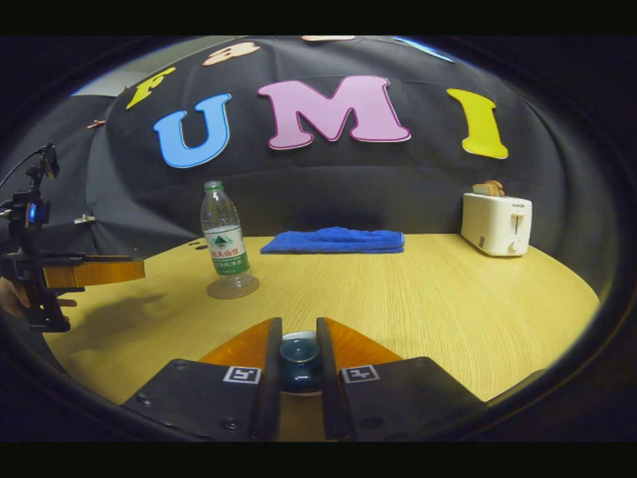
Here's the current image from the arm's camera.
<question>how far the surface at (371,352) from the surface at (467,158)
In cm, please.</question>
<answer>around 63.7 centimeters</answer>
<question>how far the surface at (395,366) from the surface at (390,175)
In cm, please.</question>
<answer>around 56.5 centimeters</answer>
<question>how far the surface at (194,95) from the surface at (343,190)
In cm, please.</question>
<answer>around 68.3 centimeters</answer>
